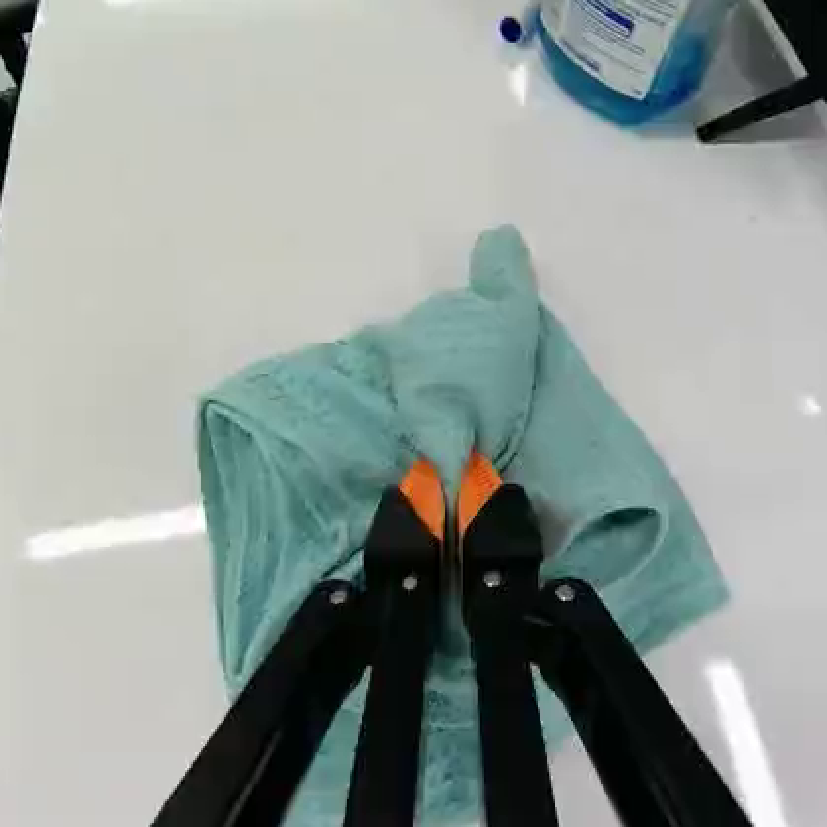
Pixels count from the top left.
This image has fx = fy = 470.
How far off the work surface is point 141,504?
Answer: about 0.0 inches
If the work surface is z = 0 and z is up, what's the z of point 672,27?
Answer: about 2.4 inches
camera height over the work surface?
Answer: about 8.2 inches
